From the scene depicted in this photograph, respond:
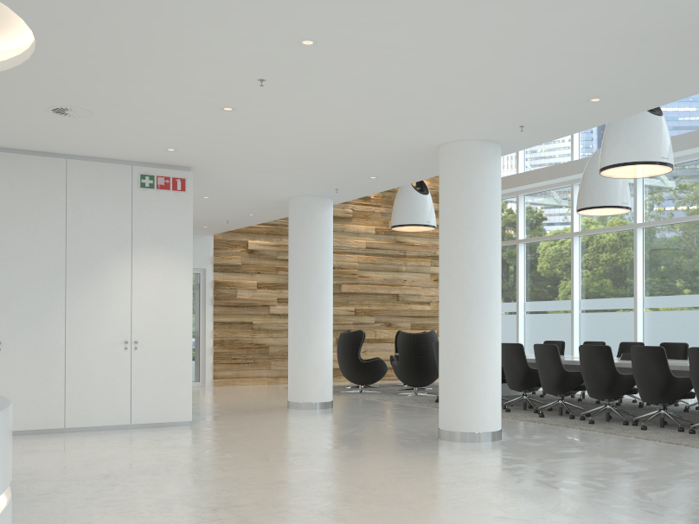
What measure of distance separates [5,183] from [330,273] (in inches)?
179

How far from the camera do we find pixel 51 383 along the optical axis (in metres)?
8.52

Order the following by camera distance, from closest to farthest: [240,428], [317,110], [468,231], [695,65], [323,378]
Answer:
[695,65], [317,110], [468,231], [240,428], [323,378]

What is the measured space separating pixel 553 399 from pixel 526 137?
5.98 meters

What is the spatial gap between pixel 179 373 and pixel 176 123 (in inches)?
123

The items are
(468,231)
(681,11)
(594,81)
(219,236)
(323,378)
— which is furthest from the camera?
(219,236)

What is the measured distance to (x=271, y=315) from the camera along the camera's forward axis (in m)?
16.3

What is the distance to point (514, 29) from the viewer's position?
5.09 metres

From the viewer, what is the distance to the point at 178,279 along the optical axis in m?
9.24

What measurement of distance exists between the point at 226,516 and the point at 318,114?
3.85 meters

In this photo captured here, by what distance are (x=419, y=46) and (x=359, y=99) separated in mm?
1287

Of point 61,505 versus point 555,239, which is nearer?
point 61,505

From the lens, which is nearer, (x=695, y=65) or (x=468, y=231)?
(x=695, y=65)

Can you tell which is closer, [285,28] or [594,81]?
[285,28]

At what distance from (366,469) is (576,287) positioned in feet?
35.2

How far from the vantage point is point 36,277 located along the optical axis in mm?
8556

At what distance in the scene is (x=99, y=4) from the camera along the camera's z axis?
4843mm

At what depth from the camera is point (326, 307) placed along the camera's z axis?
11.2 metres

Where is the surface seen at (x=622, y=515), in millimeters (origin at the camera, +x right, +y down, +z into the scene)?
(1675, 1555, 4535)

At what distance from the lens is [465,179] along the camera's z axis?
25.9ft

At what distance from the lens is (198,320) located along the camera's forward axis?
51.6 feet

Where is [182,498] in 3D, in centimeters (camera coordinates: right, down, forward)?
(-113, 160, 514)

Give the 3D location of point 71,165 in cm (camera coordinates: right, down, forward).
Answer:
(-309, -106, 882)
